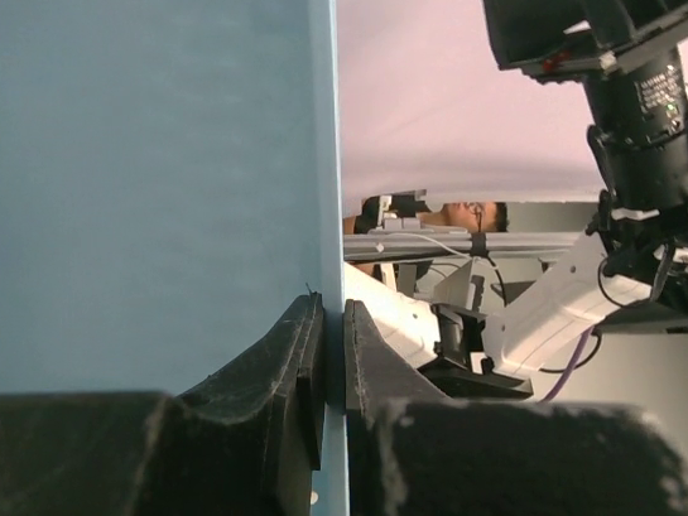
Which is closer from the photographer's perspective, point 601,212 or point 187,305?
point 187,305

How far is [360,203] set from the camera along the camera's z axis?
81.2cm

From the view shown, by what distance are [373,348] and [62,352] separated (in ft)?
0.589

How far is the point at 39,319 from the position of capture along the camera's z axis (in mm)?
217

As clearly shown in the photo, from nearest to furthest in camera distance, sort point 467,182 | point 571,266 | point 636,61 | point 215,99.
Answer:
1. point 215,99
2. point 636,61
3. point 571,266
4. point 467,182

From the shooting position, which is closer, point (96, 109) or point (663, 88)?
point (96, 109)

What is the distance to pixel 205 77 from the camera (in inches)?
7.52

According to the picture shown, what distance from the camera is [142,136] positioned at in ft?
0.649

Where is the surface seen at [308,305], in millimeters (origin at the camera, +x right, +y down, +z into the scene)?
(-9, 12, 129)

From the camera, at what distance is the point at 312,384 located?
98 millimetres

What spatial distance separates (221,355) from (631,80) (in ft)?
0.956

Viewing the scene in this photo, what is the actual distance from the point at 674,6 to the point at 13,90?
0.317m

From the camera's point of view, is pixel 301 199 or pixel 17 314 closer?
pixel 301 199

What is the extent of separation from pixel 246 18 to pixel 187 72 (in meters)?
0.031

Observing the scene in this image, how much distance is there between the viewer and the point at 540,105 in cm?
67.3

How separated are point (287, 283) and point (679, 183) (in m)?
0.284

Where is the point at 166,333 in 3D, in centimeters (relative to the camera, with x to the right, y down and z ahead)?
(-7.6, 3.2, 21.3)

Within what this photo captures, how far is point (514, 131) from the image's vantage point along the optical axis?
70.5 centimetres

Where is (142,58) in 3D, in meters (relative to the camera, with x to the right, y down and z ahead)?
(-0.079, -0.078, 0.192)

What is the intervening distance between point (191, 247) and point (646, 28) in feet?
0.825

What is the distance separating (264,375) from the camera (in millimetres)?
85

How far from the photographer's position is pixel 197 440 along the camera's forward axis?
0.134ft

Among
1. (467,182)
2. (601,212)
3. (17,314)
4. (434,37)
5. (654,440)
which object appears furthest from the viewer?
(467,182)
